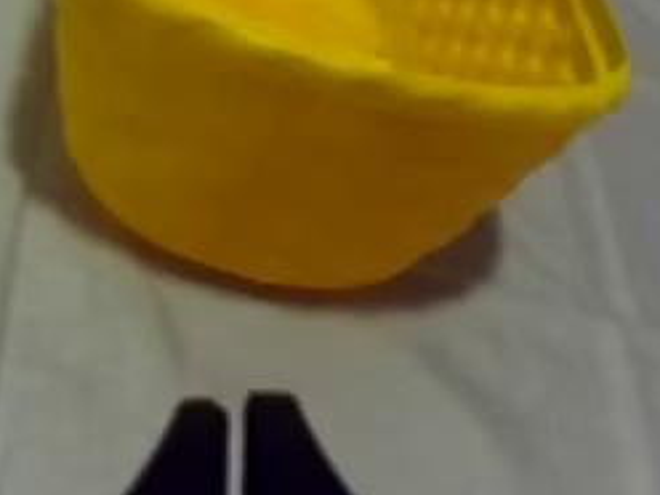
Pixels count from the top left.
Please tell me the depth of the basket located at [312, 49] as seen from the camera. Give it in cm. 23.8 cm
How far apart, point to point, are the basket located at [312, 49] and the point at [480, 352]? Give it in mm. 145 mm
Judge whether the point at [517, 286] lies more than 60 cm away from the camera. no
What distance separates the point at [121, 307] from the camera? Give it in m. 0.301 m
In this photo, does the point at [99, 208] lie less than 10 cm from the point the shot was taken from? no
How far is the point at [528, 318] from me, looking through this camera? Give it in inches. 14.3 in
